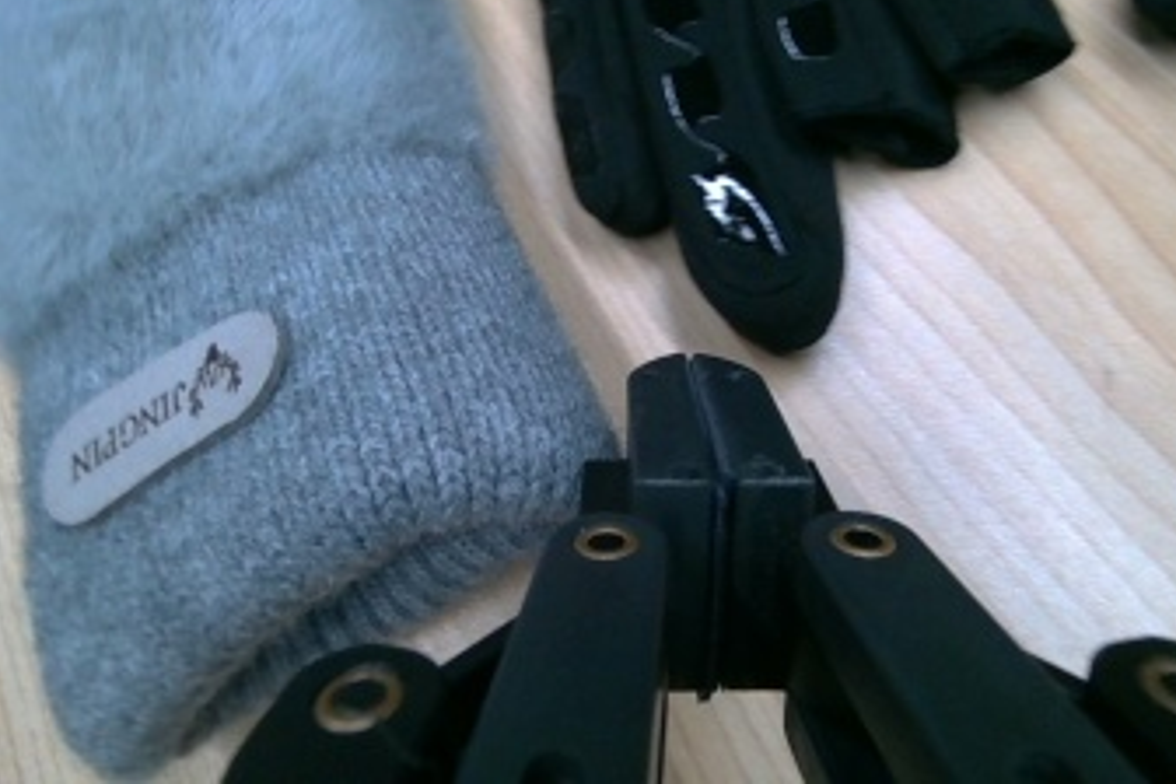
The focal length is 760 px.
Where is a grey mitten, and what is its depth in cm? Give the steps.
Location: (211, 92)
Edge pixels: (15, 366), (523, 266)
Apparent size = √((523 − 15)² + (366 − 266)²) = 518 px
Physical size ≈ 9.0 cm
Distance from the camera = focal length × physical size / apparent size = 760 × 9.0 / 518 = 13.2 cm
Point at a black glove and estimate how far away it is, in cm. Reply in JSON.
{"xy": [754, 57], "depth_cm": 13.6}
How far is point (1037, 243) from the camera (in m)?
0.139
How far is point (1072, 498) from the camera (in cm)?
12.3
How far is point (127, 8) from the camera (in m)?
0.145
